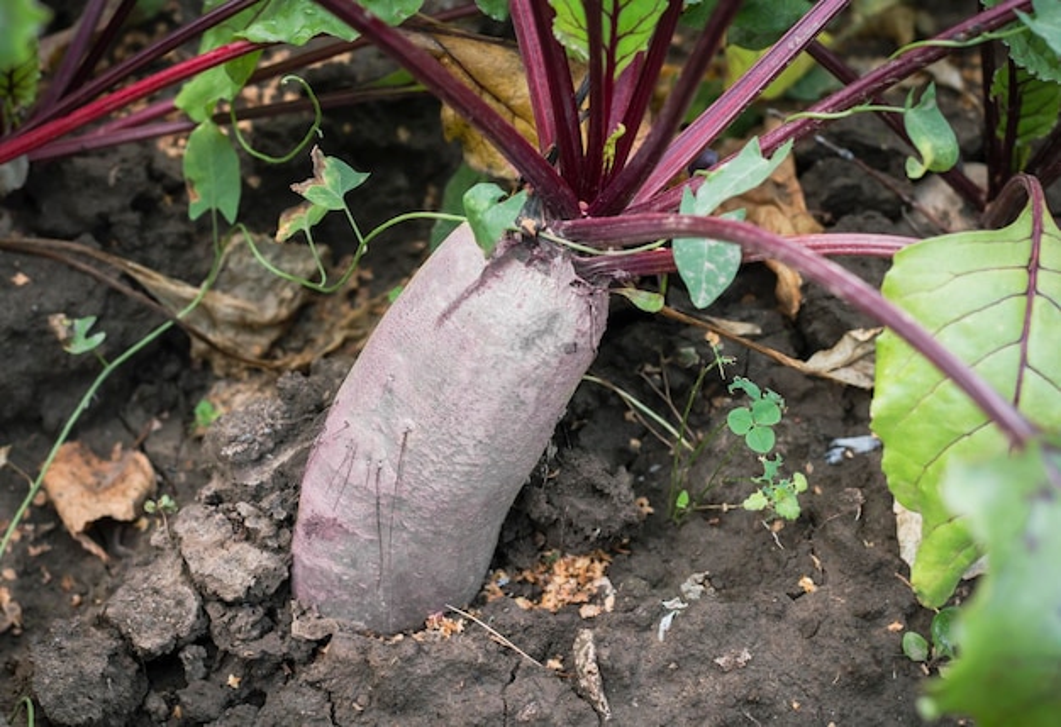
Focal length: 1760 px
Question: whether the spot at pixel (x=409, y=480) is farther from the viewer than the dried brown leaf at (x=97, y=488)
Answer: no

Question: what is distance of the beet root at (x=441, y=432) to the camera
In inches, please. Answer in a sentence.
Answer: Seen from the camera, the beet root at (x=441, y=432) lies at a depth of 25.1 in.

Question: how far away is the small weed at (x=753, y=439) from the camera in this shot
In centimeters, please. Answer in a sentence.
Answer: The camera is separated from the small weed at (x=753, y=439) by 65.8 cm.

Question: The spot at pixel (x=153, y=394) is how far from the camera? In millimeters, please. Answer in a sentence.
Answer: The camera is separated from the spot at pixel (x=153, y=394) by 812 mm.

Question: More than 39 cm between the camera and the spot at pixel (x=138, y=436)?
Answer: yes

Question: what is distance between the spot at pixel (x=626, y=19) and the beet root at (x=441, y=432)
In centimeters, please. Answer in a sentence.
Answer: The distance from the spot at pixel (x=626, y=19) to the beet root at (x=441, y=432) is 16.1 cm.

